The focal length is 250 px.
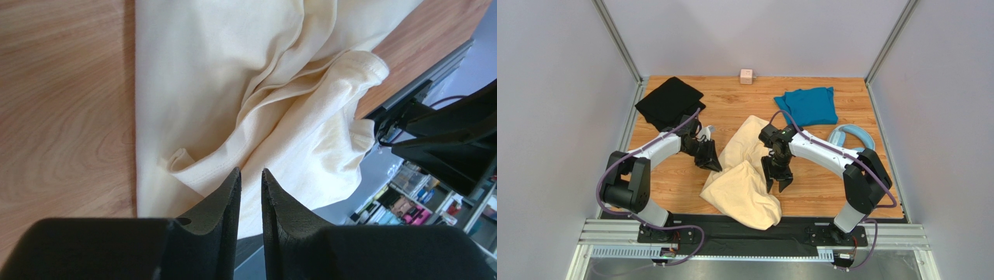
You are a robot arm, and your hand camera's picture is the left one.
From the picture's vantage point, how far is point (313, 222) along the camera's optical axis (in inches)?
3.02

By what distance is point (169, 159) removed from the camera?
0.178 meters

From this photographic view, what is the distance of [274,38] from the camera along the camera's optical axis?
0.169 metres

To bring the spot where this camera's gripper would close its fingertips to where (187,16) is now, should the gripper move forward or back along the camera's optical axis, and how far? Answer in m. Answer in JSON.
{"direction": "back", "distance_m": 0.018}

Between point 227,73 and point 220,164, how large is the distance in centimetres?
6.4

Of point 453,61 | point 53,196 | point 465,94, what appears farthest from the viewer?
point 465,94

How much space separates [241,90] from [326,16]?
7.8 centimetres

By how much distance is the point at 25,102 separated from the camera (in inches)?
4.29

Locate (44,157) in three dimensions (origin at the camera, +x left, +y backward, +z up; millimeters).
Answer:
(106, -127, -8)

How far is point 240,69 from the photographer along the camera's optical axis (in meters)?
0.170

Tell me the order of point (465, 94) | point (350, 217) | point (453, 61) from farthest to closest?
point (350, 217) → point (465, 94) → point (453, 61)

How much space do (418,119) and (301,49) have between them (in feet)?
0.618

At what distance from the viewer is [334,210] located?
0.632 m

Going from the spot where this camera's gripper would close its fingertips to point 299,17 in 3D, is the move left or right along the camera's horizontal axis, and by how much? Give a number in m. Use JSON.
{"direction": "right", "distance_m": 0.032}

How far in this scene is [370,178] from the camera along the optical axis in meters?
0.722

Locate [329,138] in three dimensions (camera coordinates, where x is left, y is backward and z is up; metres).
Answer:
(-0.075, -0.246, 0.003)

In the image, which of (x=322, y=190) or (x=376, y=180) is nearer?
(x=322, y=190)

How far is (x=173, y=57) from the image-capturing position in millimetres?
139

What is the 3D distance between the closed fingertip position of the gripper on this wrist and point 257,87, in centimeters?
6.9

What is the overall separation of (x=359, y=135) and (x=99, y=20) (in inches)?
10.93

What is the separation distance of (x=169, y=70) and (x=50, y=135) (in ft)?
0.221

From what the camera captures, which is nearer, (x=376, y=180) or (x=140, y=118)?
(x=140, y=118)

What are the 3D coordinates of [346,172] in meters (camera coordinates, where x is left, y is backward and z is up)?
(-0.115, -0.304, -0.036)

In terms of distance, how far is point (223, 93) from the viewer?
0.175m

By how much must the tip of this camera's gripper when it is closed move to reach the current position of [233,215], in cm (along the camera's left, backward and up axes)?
(0.6, 5.7, -0.8)

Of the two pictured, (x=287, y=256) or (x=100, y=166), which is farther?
(x=100, y=166)

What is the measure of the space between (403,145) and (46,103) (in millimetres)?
289
